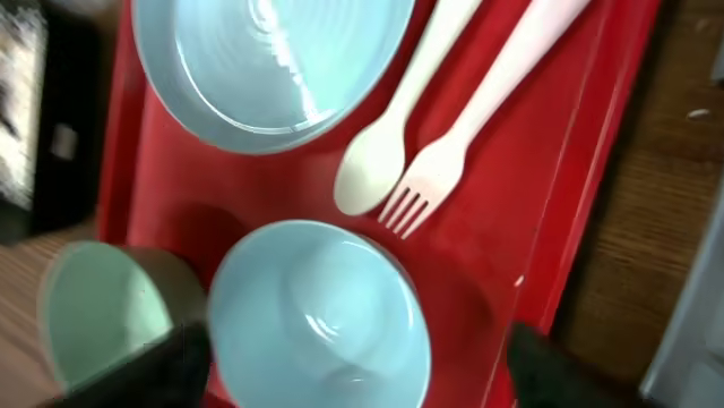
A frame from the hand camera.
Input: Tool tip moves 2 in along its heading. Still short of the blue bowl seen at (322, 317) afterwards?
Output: yes
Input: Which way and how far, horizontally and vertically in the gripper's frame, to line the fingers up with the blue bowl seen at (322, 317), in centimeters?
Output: 2.2 cm to the left, then 8.5 cm down
